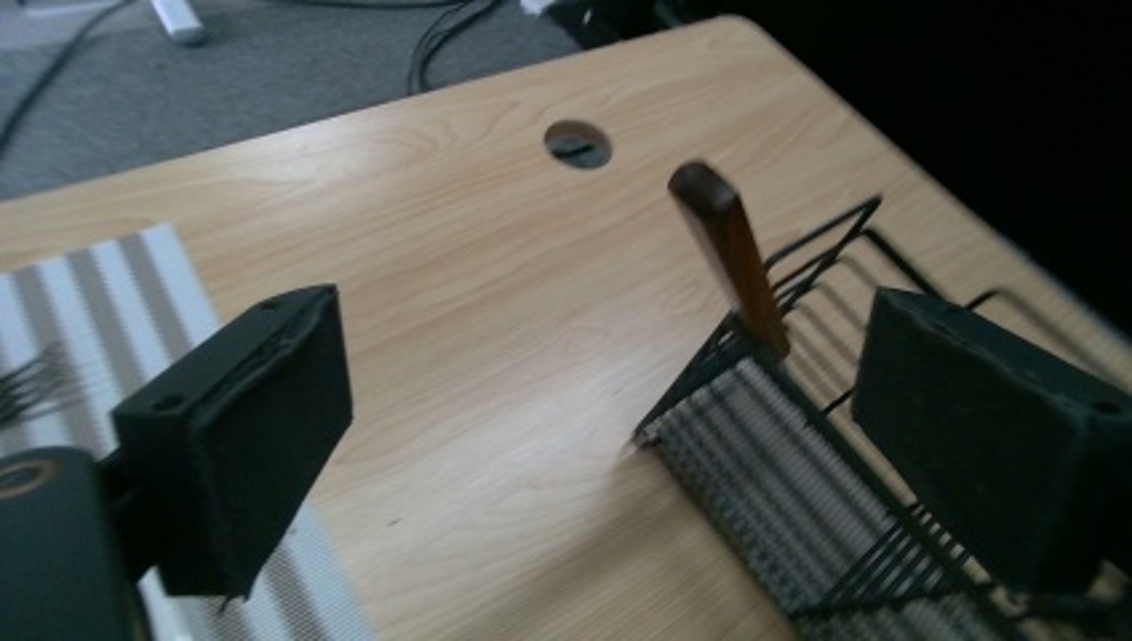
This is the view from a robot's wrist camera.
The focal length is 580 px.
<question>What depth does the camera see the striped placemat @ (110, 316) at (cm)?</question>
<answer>27.9 cm</answer>
